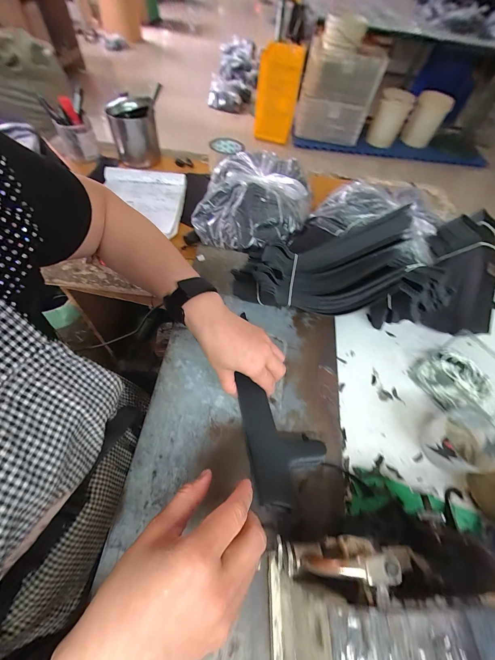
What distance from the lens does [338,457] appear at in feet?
1.088

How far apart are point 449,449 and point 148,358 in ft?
2.838

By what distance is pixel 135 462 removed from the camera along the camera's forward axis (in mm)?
312

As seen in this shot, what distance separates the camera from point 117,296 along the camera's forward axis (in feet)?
1.972

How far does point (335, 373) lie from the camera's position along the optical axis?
38.9 centimetres

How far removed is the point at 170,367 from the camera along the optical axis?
0.373 meters

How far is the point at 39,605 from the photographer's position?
0.725ft

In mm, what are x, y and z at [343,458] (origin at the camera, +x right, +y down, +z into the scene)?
(121, 161, 333)

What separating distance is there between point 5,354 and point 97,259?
428 millimetres

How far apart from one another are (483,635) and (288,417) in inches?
8.72

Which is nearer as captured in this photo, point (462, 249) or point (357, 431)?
point (357, 431)

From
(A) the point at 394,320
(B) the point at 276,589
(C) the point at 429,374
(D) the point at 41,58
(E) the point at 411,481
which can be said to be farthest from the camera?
(D) the point at 41,58

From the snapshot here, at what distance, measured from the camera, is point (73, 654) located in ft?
0.453

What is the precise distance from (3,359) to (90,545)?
214 millimetres

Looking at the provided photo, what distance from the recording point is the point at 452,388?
0.378 m

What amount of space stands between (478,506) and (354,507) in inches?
5.97

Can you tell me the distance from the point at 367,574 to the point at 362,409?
0.209 meters

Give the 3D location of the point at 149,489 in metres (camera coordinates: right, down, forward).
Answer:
(-0.110, 0.179, 0.298)

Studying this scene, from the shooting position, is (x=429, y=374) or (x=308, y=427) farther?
(x=429, y=374)

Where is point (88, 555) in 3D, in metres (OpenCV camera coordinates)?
(-0.152, 0.216, 0.254)

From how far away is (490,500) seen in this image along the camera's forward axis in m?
0.300

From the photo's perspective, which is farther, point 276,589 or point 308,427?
point 308,427

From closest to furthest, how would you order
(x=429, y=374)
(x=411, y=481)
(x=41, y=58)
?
(x=411, y=481) < (x=429, y=374) < (x=41, y=58)
